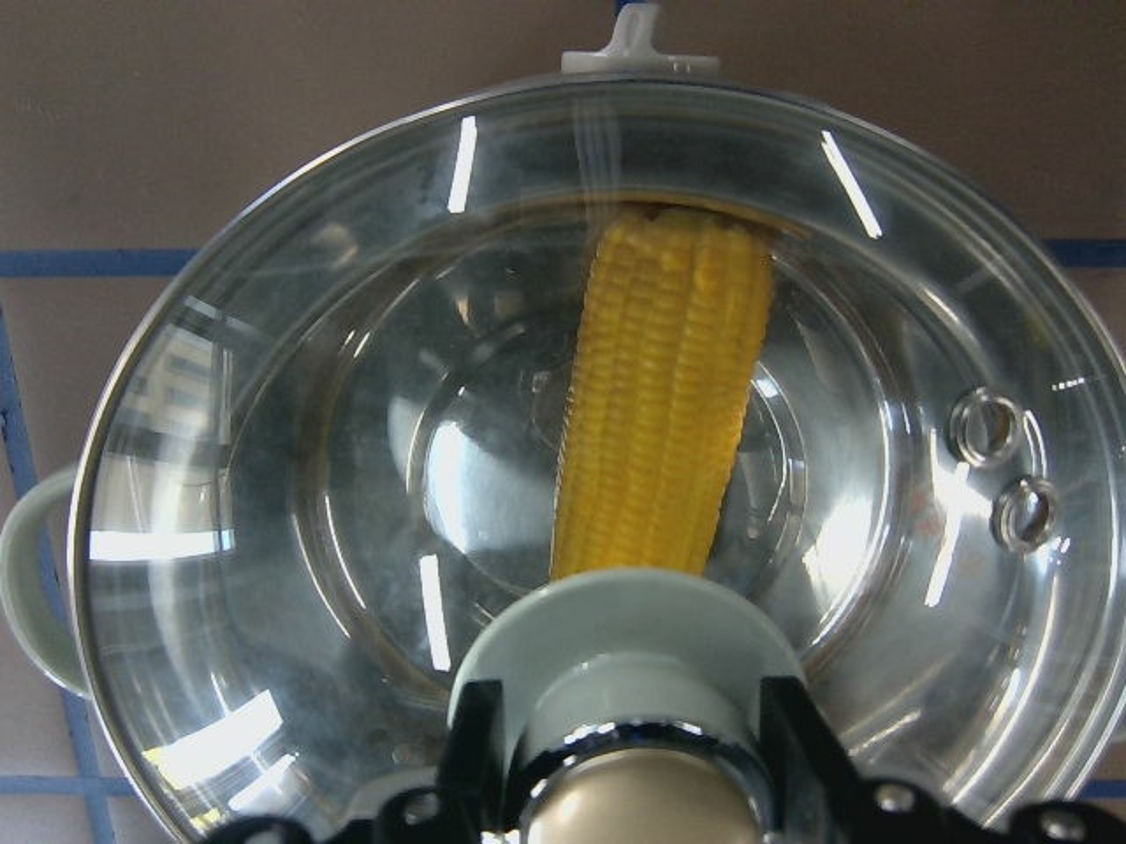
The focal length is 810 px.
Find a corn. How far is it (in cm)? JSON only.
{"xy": [681, 282], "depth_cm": 20.3}
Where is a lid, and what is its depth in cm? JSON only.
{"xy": [314, 509], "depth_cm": 24.4}
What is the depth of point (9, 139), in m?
0.287
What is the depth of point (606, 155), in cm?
17.8
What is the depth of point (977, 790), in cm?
21.1
